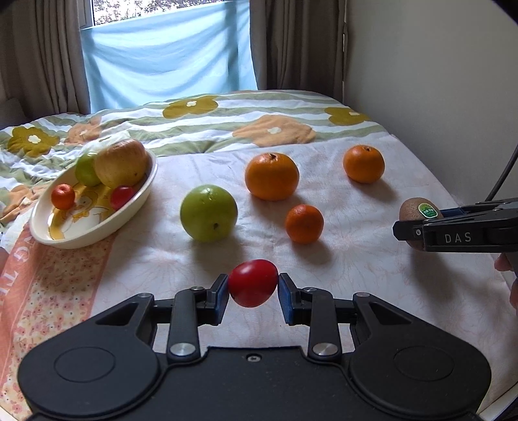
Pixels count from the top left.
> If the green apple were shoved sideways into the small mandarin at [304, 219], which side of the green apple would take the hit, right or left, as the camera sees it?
Right.
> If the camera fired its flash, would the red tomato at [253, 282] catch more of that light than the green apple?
Yes.
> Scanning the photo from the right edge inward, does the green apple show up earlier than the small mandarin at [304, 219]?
No.
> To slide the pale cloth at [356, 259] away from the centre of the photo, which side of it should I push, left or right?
Left.
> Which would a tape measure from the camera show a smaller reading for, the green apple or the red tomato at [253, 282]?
The red tomato.
